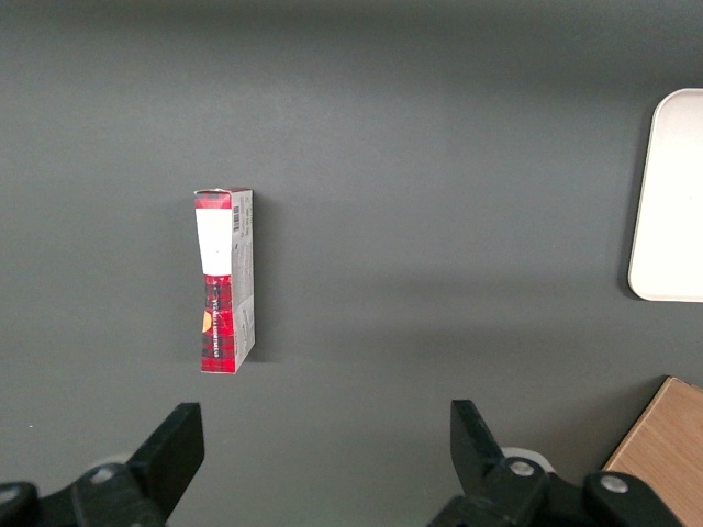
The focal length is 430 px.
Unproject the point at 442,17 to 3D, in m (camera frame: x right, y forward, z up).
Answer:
(0.101, 0.487, 0.290)

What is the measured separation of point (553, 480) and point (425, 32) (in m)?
0.508

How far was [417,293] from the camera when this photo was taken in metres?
0.552

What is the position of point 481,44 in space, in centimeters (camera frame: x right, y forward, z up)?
(14.8, 49.3, 26.2)

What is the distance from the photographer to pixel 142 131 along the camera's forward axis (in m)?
0.507

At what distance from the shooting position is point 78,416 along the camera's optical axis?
1.905ft

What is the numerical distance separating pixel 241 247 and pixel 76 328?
0.269 m

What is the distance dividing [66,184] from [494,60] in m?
0.536

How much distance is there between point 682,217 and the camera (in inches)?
21.09

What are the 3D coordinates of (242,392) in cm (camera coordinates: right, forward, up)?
(-15.3, 57.7, -16.7)

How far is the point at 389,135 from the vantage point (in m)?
0.512

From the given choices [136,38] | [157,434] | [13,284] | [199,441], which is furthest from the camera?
[13,284]

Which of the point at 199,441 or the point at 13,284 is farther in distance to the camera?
the point at 13,284

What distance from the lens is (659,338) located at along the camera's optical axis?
570 mm

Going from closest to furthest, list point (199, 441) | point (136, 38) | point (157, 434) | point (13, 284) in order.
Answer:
point (157, 434)
point (199, 441)
point (136, 38)
point (13, 284)

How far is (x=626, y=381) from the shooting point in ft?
1.904

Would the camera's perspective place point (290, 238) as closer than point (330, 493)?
Yes

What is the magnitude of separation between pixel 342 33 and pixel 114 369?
0.515 meters

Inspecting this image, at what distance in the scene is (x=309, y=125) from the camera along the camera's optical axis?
0.509 metres

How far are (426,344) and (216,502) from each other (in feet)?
1.248

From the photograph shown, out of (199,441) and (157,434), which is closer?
(157,434)

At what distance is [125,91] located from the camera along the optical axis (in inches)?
19.64

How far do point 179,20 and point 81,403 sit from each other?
508 mm
